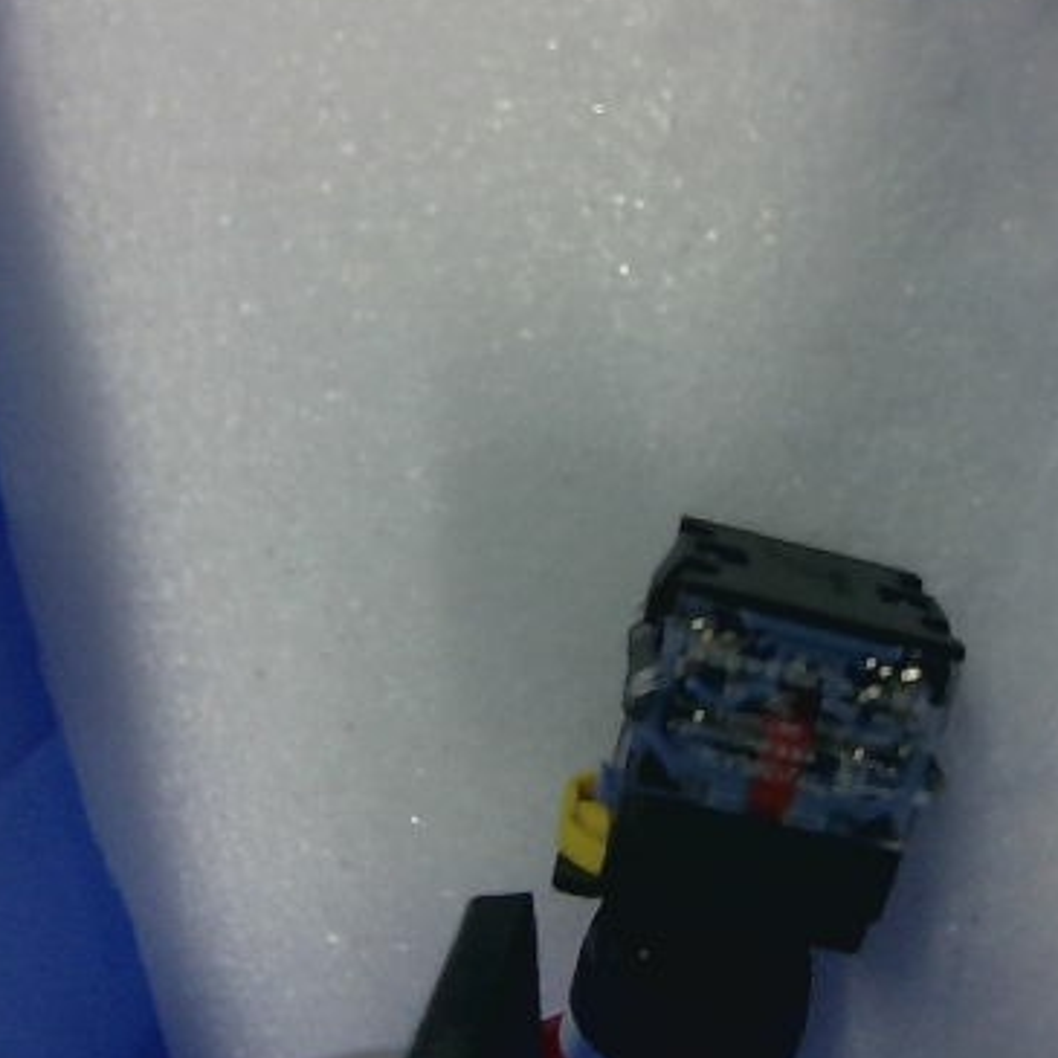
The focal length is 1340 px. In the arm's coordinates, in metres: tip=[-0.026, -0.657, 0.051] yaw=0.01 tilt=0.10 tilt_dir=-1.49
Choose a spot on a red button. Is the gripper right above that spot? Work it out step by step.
Red button: at (772, 789)
Going straight down, the gripper lands at: (825, 953)
Offset right in the picture ≈ -0.006 m
Offset up in the picture ≈ 0.023 m
Picture right, in the arm's axes = (cos(yaw), sin(yaw)) = (cos(0.01), sin(0.01)) = (1.000, 0.010)
Picture up, in the arm's axes = (-sin(yaw), cos(yaw)) = (-0.010, 1.000)
Move = offset right · picture right + offset up · picture up = -0.006 · (1.000, 0.010) + 0.023 · (-0.010, 1.000) = (-0.006, 0.023) m
New position = tip + move = (-0.026, -0.657) + (-0.006, 0.023) = (-0.032, -0.634) m
Distance to move = √((-0.006)² + 0.023²) = 0.024 m
Lined up (within 0.02 m)? 0.024 ≥ 0.02, so no
